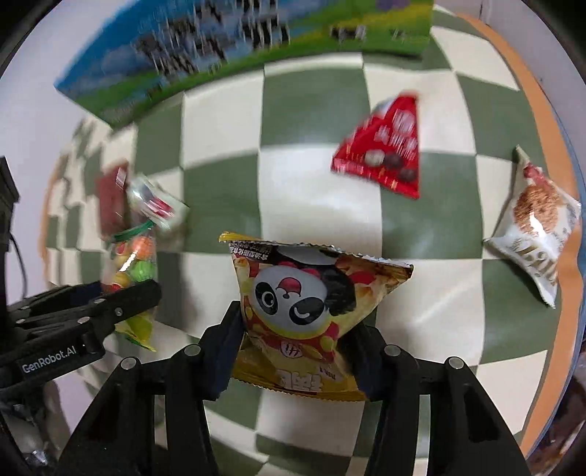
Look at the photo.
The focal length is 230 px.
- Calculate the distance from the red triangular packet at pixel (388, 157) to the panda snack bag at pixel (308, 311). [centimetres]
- 12 centimetres
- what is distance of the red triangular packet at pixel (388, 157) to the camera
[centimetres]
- 14 centimetres
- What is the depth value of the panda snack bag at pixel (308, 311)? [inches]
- 3 inches
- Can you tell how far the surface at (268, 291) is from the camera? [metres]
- 0.09 metres
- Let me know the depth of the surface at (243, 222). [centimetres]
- 17 centimetres
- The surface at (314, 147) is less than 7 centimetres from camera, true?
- no
